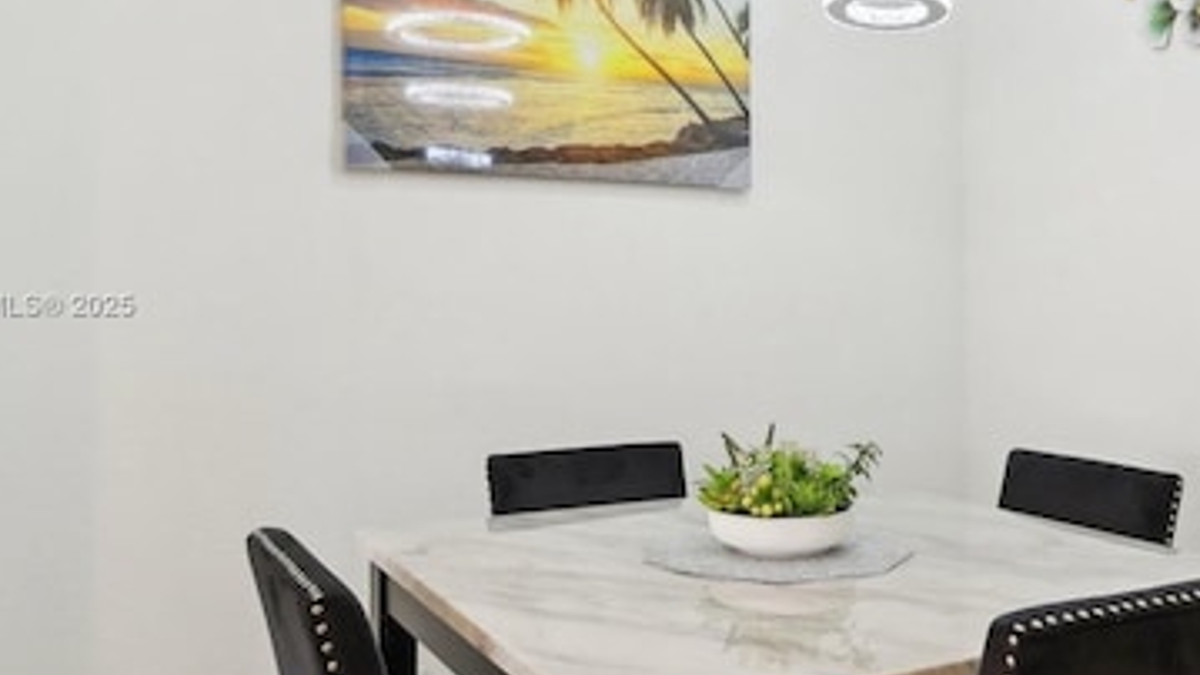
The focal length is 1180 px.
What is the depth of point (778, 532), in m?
1.778
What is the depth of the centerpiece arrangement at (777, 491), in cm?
180.1
